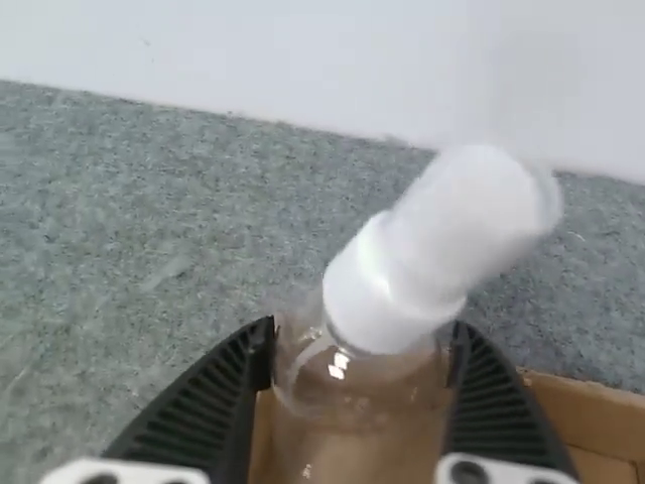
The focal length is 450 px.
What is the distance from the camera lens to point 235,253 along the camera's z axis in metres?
0.238

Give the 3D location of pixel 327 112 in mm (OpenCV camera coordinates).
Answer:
(-3, -79, 276)

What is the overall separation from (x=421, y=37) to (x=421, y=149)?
0.220 ft

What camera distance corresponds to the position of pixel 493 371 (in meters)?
0.104

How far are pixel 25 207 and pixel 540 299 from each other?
0.275 metres

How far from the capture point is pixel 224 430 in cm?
9.1

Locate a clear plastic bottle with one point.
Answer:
(343, 391)

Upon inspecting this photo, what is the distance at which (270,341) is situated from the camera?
0.123m

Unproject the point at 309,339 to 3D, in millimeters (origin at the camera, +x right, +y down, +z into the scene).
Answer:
(-6, 25, 117)

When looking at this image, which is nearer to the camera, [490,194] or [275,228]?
[490,194]

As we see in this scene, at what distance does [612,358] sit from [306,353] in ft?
0.561

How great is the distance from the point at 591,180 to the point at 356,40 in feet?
0.526

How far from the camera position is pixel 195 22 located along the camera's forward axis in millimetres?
245

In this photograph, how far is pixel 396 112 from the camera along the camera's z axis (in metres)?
0.268

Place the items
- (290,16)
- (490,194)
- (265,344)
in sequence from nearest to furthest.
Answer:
1. (490,194)
2. (265,344)
3. (290,16)

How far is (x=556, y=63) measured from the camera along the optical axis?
0.229m

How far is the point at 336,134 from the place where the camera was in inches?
11.11

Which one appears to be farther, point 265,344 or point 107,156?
point 107,156

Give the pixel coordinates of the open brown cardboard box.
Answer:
[590,413]
